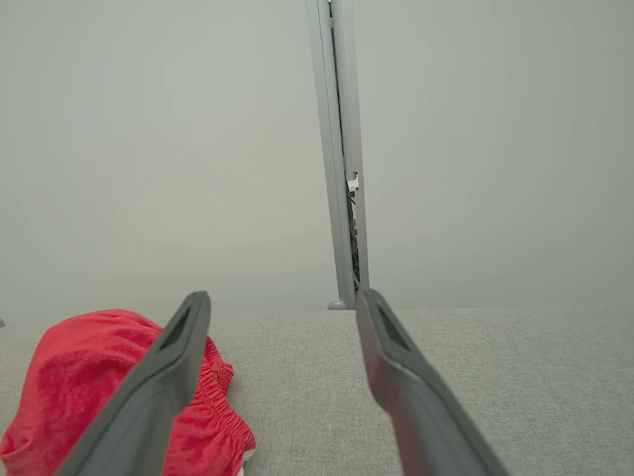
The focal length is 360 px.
Can you tell me whether the spot at 215,394 or the spot at 113,45 is closer to the camera? spot at 215,394
Can you tell me whether the spot at 230,251 or the spot at 487,118 is closer to the camera? spot at 487,118
How far into the scene is the spot at 61,92, counting from the camera (cm)? Just the number. 69.5
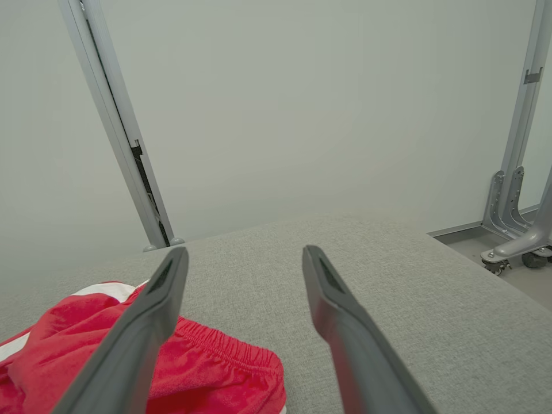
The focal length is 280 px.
Can you tell me whether the spot at 67,167 or the spot at 58,284 is closer to the camera? spot at 58,284
Can you tell me whether the spot at 43,153 or the spot at 491,286 is closer to the camera? spot at 491,286
How far into the scene is the spot at 411,324, counting from the camera (cm)? Just the number. 24.9
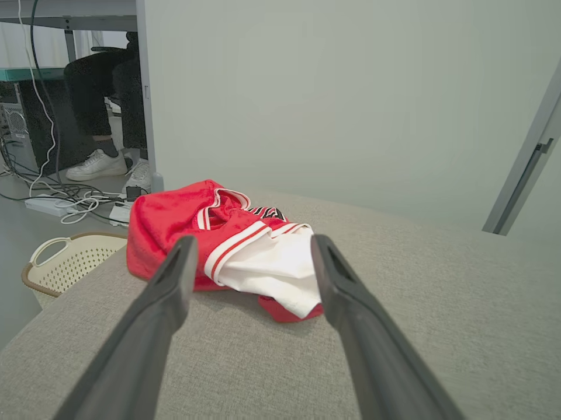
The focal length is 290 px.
Can you tell me whether the spot at 550,171 or the spot at 31,86 is closer to the camera? spot at 550,171
Can you tell me whether the spot at 129,154 or the spot at 34,172 is closer to the camera? spot at 34,172
How far into the scene is the spot at 3,86, counting from the camera (cm)? Just the number. 108.2
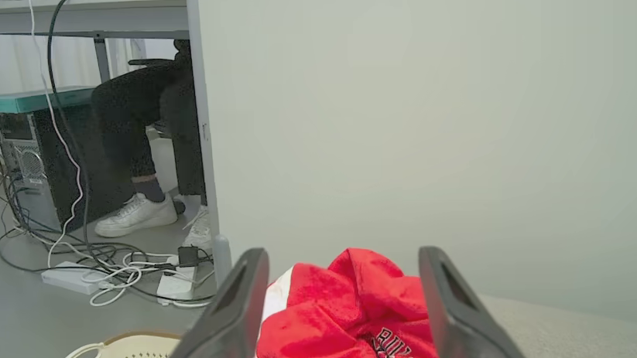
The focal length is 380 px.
Can you tell me whether the spot at 180,202 or the spot at 570,354 is closer to the camera? spot at 570,354
Can you tell me whether the spot at 11,18 or the spot at 142,90 is closer to the camera? spot at 11,18
How far into the scene is the spot at 44,232, counting from the camera (cm)? Just the number. 141.6
